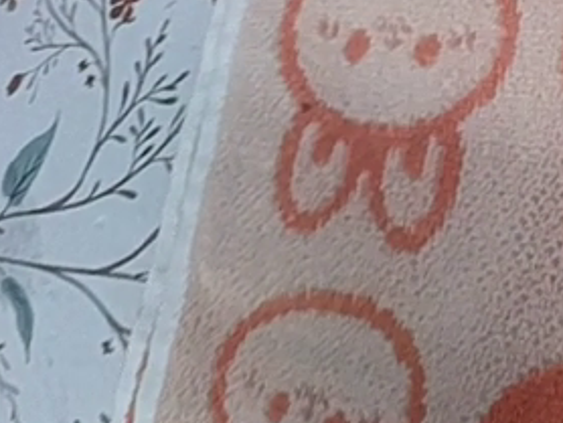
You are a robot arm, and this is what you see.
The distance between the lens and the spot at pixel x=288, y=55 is 144 millimetres.
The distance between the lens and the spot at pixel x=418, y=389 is 124 millimetres.
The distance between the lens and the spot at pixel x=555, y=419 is 105 millimetres.
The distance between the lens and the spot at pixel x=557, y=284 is 113 millimetres.
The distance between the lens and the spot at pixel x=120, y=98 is 188 millimetres.
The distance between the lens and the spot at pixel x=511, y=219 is 119 millimetres.
